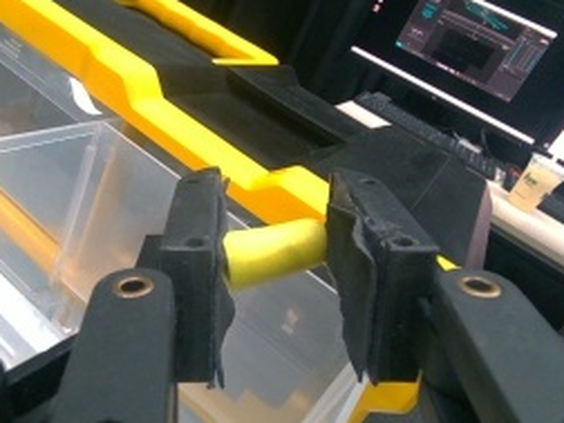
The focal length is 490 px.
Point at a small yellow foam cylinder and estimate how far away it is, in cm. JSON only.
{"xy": [274, 249], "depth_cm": 9.7}
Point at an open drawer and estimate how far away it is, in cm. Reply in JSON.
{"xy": [41, 233], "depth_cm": 18.2}
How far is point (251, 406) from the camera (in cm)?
16.1
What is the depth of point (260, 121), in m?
0.20
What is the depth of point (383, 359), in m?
0.08
